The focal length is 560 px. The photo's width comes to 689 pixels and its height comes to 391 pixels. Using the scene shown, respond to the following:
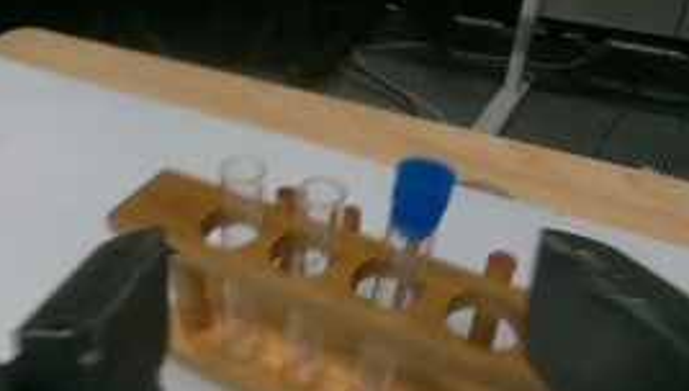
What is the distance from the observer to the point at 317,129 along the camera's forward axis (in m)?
0.448

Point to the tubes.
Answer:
(366, 353)

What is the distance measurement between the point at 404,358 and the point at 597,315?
6.45 inches

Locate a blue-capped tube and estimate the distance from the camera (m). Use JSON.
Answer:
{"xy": [410, 248], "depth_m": 0.164}

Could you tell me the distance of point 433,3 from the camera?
1.720 metres

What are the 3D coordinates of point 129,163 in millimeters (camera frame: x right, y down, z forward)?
(-148, -22, 374)

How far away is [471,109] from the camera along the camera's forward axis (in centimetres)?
169.3

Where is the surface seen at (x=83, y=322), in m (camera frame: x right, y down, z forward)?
(-0.032, 0.016, 0.065)

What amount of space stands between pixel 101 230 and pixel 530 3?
1.472m

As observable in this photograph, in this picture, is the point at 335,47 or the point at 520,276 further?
the point at 335,47

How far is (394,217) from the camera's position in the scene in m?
0.159

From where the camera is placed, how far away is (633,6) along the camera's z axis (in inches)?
58.83

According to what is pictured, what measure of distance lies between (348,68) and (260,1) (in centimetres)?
45.3

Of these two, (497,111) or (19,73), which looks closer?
(19,73)

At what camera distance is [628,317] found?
75 millimetres

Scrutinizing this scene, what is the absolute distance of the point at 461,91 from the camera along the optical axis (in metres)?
1.774

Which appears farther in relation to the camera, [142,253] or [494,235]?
[494,235]

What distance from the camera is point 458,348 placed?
0.157 meters

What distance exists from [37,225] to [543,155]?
1.138 ft
